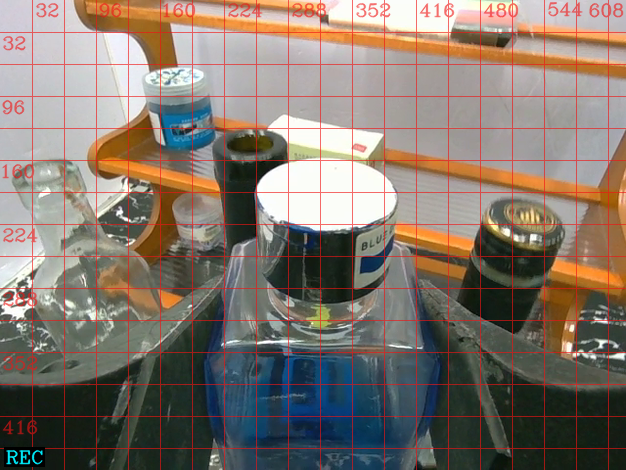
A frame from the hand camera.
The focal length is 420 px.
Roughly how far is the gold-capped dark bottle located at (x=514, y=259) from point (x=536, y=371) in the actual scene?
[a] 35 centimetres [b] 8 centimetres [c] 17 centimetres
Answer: b
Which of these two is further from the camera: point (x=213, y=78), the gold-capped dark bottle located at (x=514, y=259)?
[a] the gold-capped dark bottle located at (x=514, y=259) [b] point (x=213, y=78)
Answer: b
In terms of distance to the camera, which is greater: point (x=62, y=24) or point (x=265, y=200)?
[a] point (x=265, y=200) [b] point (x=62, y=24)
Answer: b
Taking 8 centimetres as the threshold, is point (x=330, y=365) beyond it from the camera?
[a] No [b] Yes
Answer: b
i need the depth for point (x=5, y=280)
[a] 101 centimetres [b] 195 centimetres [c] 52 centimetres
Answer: c
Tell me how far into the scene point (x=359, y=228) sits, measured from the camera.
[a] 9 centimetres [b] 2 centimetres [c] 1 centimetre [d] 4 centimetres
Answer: a
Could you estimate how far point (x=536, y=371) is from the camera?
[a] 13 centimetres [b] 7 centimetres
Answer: b
